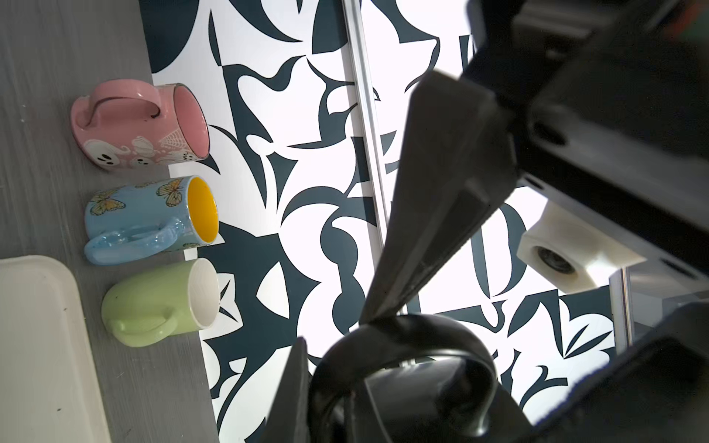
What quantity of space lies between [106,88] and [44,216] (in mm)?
129

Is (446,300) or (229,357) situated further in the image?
(446,300)

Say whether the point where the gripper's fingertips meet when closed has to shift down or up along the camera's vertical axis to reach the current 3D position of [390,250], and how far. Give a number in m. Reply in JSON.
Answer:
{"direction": "up", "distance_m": 0.043}

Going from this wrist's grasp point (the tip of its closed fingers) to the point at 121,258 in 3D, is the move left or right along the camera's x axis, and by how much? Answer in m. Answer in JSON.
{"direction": "left", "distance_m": 0.210}

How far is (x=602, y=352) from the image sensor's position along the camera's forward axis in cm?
60.1

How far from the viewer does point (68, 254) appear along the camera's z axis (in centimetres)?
25.4

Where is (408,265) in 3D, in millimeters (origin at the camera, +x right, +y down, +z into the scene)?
(23, 13, 81)

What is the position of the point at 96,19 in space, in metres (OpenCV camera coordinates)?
(-0.334, -0.266, 0.343)

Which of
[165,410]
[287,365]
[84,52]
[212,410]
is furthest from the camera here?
[212,410]

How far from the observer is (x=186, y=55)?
49.4 cm

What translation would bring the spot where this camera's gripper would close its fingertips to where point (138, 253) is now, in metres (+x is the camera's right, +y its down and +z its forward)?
(-0.194, -0.024, 0.148)

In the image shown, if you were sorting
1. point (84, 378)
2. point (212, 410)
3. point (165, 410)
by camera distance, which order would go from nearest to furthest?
point (84, 378), point (165, 410), point (212, 410)

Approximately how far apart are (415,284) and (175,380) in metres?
0.459

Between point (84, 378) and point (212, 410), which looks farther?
point (212, 410)

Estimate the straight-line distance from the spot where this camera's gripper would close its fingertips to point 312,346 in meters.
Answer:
0.502

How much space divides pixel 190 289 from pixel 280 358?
28.8 centimetres

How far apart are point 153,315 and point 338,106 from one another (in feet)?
1.525

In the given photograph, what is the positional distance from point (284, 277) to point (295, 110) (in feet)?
1.092

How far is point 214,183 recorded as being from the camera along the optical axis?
510 millimetres

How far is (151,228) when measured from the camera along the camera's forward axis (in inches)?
10.69

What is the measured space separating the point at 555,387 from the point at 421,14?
0.867 metres

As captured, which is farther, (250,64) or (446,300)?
(446,300)

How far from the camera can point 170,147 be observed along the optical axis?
29.6 centimetres

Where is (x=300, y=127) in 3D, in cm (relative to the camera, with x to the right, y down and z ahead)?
(-8.1, -19.2, 52.6)

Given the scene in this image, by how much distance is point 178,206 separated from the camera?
27.8 centimetres

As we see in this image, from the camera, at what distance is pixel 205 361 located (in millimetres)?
517

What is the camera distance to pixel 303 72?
520mm
